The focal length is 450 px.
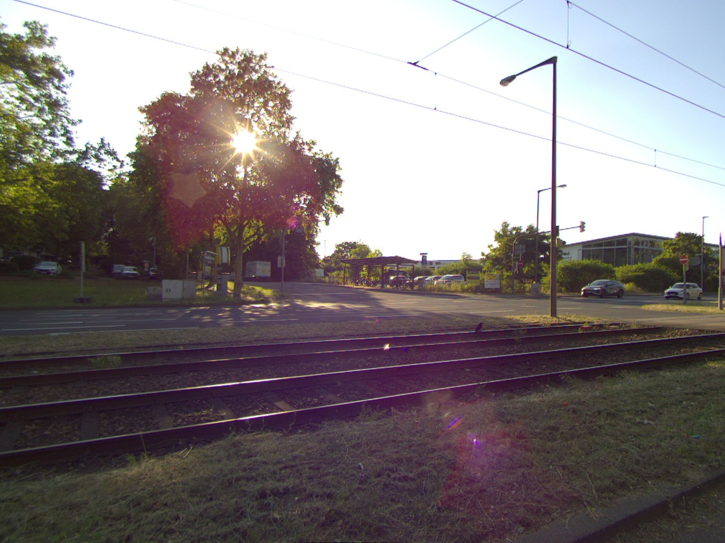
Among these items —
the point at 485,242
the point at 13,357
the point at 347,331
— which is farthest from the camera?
the point at 485,242

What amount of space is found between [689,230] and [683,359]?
70.8 meters

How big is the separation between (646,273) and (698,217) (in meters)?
12.3

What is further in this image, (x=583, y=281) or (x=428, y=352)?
(x=583, y=281)

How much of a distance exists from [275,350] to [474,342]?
186 inches

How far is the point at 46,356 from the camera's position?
7.50 m

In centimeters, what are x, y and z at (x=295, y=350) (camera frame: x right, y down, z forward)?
(-143, 161, 937)

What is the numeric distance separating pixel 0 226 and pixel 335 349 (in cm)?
3046

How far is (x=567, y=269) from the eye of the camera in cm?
5101

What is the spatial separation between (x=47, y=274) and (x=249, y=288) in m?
21.5

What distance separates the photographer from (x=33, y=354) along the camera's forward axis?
25.7 ft

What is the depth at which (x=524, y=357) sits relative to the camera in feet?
29.2

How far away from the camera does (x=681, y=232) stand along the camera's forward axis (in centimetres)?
6780

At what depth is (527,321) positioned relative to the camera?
50.5 ft

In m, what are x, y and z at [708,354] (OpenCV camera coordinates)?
(7.14, 1.64, 9.48)

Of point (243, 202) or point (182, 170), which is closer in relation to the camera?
point (182, 170)

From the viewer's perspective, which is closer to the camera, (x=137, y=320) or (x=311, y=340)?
(x=311, y=340)

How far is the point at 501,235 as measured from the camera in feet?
157

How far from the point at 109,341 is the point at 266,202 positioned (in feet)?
91.3

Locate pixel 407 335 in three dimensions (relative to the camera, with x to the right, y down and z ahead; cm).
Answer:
(116, 160, 1167)

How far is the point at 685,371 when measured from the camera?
6801mm

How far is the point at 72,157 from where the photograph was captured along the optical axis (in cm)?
2585

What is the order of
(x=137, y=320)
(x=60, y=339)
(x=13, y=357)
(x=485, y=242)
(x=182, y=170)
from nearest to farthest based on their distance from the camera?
(x=13, y=357) → (x=60, y=339) → (x=137, y=320) → (x=182, y=170) → (x=485, y=242)
